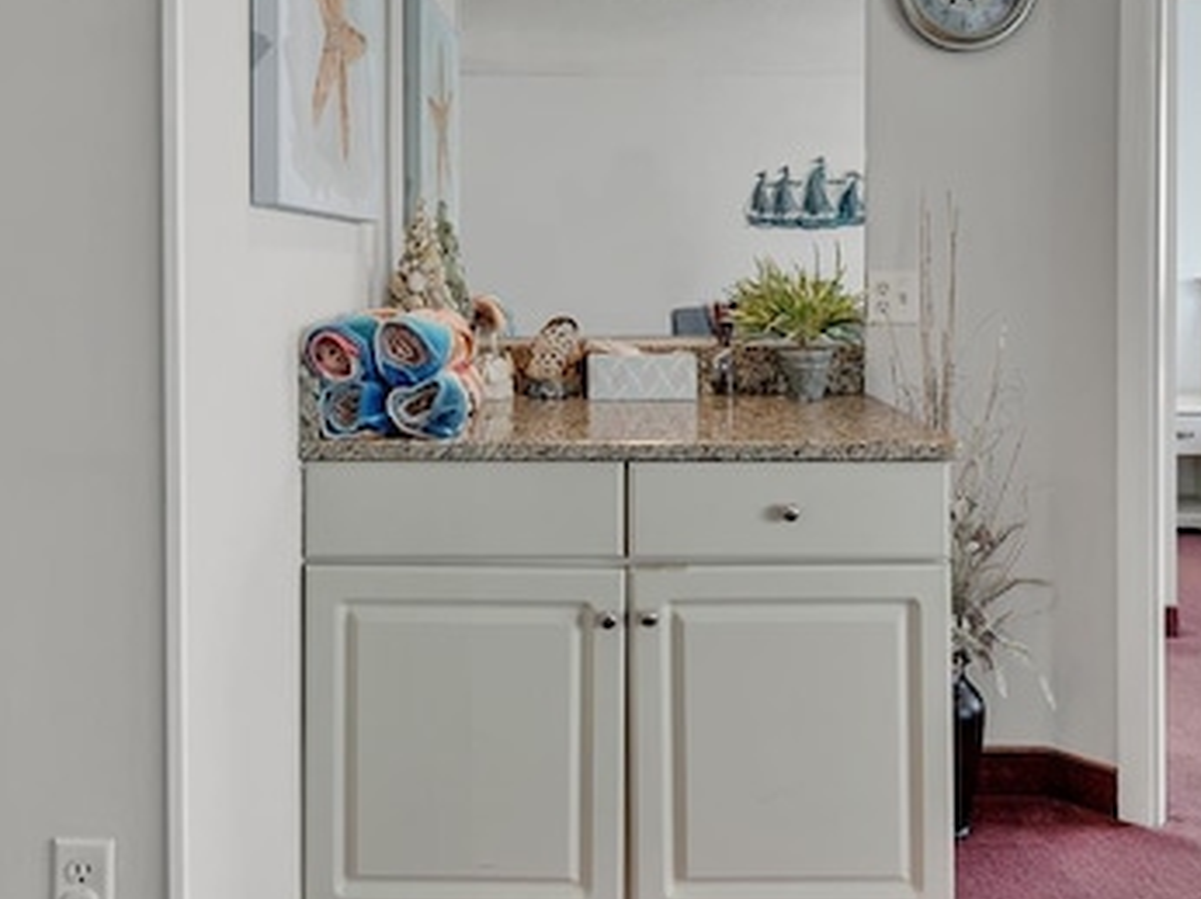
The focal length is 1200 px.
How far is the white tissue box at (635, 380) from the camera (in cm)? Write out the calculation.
Endpoints: (585, 376), (699, 376)
True size ~ 24.7 cm
Size in pixels = 699 - 585 = 114 px
Depth = focal length * true size / size in pixels = 1200 * 24.7 / 114 = 260.0 cm
